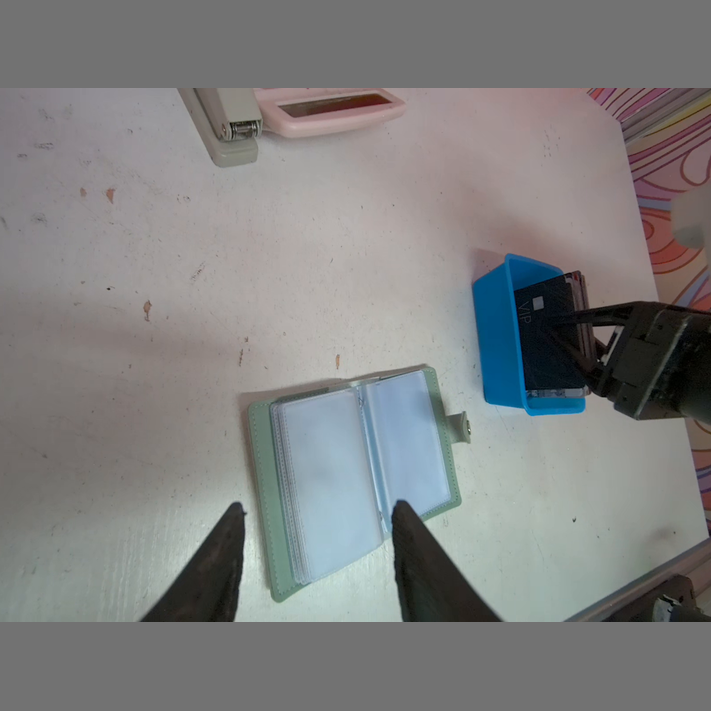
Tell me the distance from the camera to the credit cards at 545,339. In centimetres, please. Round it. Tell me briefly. 27 cm, roughly.
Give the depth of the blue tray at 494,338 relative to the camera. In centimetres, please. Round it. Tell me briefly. 27 cm.
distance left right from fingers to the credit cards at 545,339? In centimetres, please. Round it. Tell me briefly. That's 21 cm right.
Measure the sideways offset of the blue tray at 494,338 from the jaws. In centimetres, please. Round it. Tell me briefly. 16 cm right, roughly.
